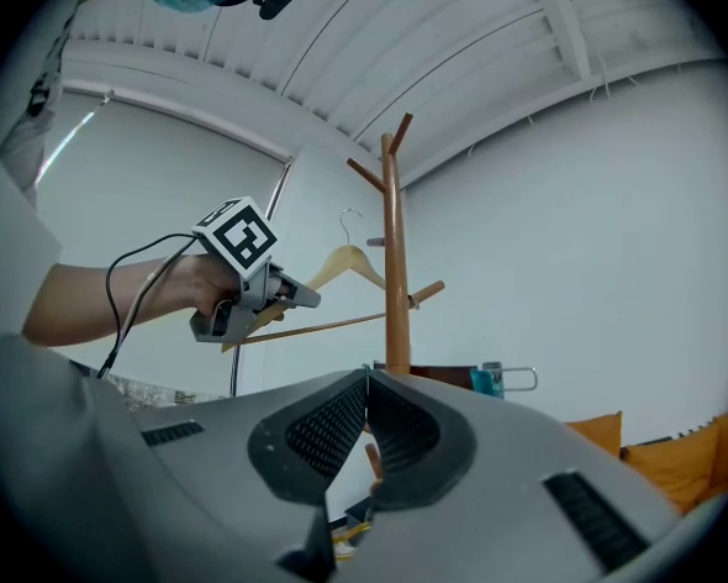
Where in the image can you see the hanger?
(338, 266)

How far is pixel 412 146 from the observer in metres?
1.407

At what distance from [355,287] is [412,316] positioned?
532mm

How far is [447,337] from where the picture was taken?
1177 mm

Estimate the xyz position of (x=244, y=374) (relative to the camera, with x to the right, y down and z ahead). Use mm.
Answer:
(-521, 372, 707)

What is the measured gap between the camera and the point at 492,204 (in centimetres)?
105.7

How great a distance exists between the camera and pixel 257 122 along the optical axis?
97.3cm

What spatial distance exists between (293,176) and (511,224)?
1.441 metres

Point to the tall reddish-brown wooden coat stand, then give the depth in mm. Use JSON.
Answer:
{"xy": [395, 266], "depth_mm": 267}

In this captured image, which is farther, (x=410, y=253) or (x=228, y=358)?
(x=410, y=253)

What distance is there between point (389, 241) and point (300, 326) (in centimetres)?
79.4

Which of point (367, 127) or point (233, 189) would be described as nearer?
point (233, 189)

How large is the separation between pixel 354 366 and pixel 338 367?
4.70 inches

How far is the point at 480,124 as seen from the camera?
96.9 cm

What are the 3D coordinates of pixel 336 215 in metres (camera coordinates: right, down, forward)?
(-0.196, -0.533, 1.239)

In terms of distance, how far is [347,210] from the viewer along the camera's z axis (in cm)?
131.5

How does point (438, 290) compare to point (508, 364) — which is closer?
point (438, 290)

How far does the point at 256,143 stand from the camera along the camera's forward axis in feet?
3.507

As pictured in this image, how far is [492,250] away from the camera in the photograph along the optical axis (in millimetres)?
1034
